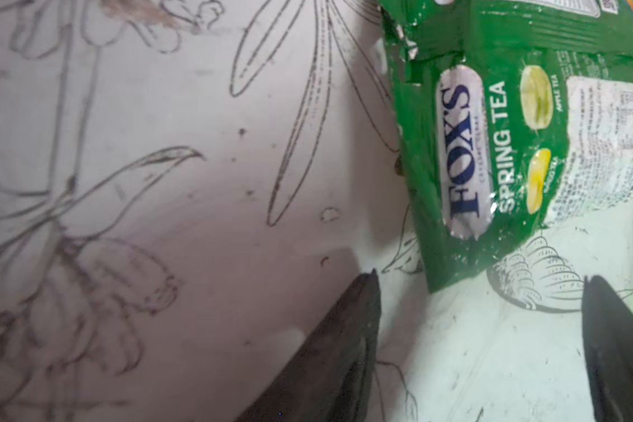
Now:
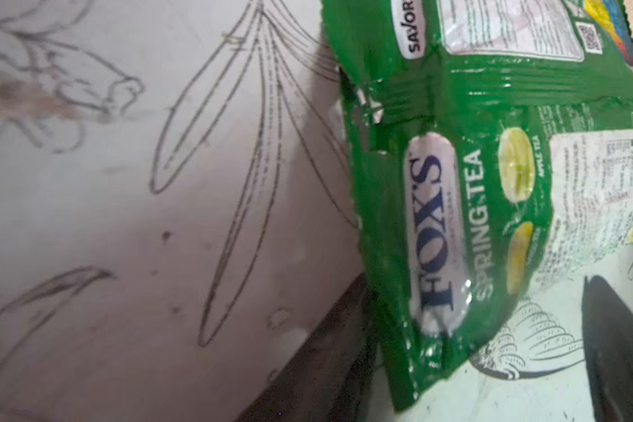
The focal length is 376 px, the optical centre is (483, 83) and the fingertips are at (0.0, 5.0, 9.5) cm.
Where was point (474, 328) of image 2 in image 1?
[497, 237]
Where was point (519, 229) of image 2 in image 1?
[538, 154]
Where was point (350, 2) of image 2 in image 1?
out of view
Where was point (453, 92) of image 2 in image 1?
[481, 30]
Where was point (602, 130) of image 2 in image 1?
[616, 80]
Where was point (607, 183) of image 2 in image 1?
[620, 130]
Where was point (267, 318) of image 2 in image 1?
[320, 213]
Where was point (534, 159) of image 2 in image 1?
[552, 94]
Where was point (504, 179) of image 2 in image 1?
[525, 108]
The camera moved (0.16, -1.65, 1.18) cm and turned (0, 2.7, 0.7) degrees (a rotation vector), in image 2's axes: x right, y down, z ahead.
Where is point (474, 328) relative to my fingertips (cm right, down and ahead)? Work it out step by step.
Same point in image 1: (497, 237)
Lens distortion: small
With the camera's turn undone = (497, 237) rotated by (0, -2.7, -0.7) degrees = (481, 237)
Parallax in y = 237 − 328 = -91 px
Pixels from centre = 237 − 83 = 154 px
Depth = (focal length × move down − pixels from centre × move ahead) ÷ parallax = (376 × (-1.65) − 154 × 1.18) ÷ (-91) = (-620.4 − 181.72) ÷ (-91) = -802.12 ÷ (-91) = 8.8 cm
Right of the camera ≈ -0.2 cm
Down from the camera ≈ 5.4 cm
From the fingertips = (right, down, depth) − fingertips = (-0.2, 5.4, 8.8) − (0.0, 5.0, 9.5) = (-0.2, 0.4, -0.7) cm
If I closed now, would that point be between the fingertips? yes
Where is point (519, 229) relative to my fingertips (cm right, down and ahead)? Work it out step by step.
Same point in image 1: (538, 154)
Lens distortion: small
With the camera's turn undone = (538, 154) rotated by (0, -2.7, -0.7) degrees = (521, 153)
Parallax in y = 153 − 229 = -76 px
Pixels from centre = 153 − 83 = 70 px
Depth = (focal length × move down − pixels from centre × move ahead) ÷ parallax = (376 × (-1.65) − 70 × 1.18) ÷ (-76) = (-620.4 − 82.6) ÷ (-76) = -703 ÷ (-76) = 9.2 cm
Right of the camera ≈ 0.9 cm
Down from the camera ≈ 3.4 cm
From the fingertips = (right, down, depth) − fingertips = (0.9, 3.4, 9.2) − (0.0, 5.0, 9.5) = (0.9, -1.6, -0.3) cm
If I closed now, would that point be between the fingertips? maybe
